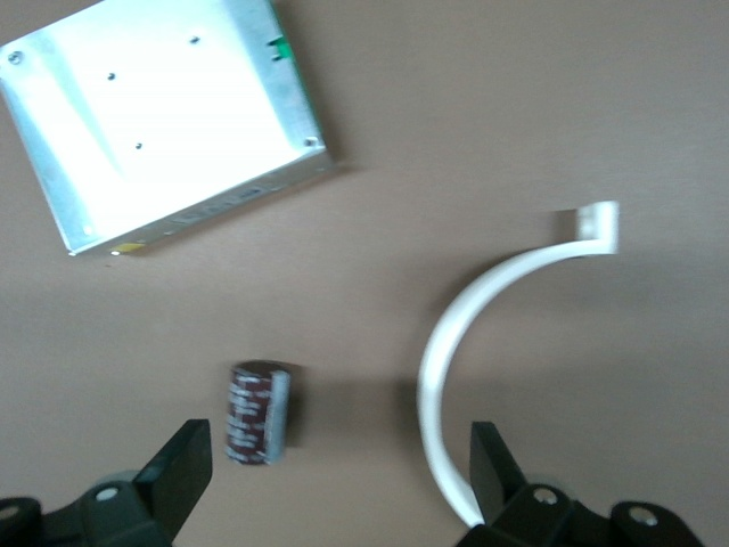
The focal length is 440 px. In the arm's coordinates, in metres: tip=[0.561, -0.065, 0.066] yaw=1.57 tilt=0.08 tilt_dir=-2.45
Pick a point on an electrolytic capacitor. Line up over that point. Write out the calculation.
Electrolytic capacitor: pixel (259, 411)
Where the gripper would land: (356, 388)
Offset right in the picture ≈ -0.046 m
Offset up in the picture ≈ -0.004 m
Picture right, in the arm's axes = (cos(yaw), sin(yaw)) = (cos(1.57), sin(1.57)) = (0.001, 1.000)
Picture up, in the arm's axes = (-sin(yaw), cos(yaw)) = (-1.000, 0.001)
Move = offset right × picture right + offset up × picture up = -0.046 × (0.001, 1.000) + (-0.004) × (-1.000, 0.001) = (0.004, -0.046) m
Target = tip + move = (0.561, -0.065) + (0.004, -0.046) = (0.565, -0.111) m
Distance to move = √(0.004² + (-0.046)²) = 0.046 m
Lined up before the move (within 0.02 m)? 0.046 ≥ 0.02, so no
